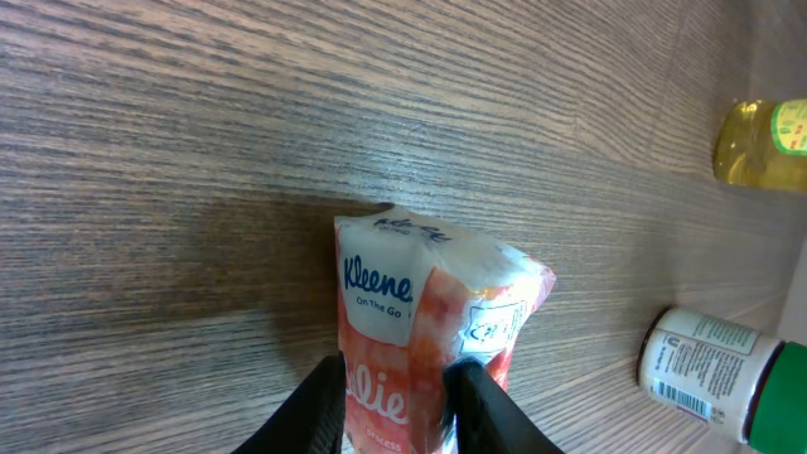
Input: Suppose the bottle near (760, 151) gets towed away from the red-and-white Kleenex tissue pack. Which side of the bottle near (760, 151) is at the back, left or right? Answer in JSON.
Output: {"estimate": "left"}
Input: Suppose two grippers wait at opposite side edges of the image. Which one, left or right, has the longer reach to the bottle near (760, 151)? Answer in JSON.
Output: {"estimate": "left"}
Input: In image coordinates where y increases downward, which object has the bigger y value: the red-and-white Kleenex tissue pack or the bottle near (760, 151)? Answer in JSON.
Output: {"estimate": "the red-and-white Kleenex tissue pack"}
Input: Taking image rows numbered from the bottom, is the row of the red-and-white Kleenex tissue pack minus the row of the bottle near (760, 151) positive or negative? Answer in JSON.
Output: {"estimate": "negative"}
